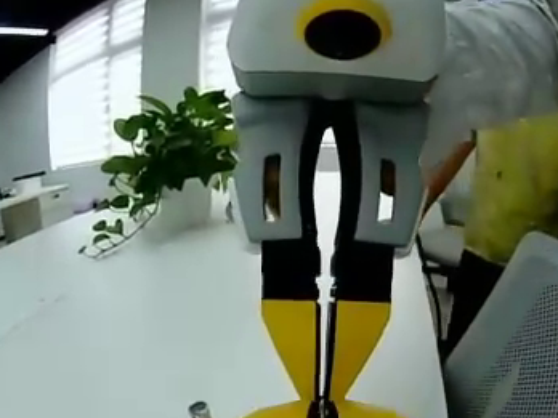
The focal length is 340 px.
distance from camera to the surface at (111, 109)	119.9 inches
Distance (the surface at (395, 141), the surface at (111, 109))	139.8 inches
estimated depth of the surface at (435, 53)	3.7 inches
depth of the surface at (541, 31)	7.1 inches
point-to-point distance the surface at (173, 101)–the surface at (541, 31)	111.9 inches
the surface at (173, 101) camera range	105.8 inches
the surface at (395, 141) distance to camera	5.0 inches
range to the surface at (541, 308)	7.6 inches
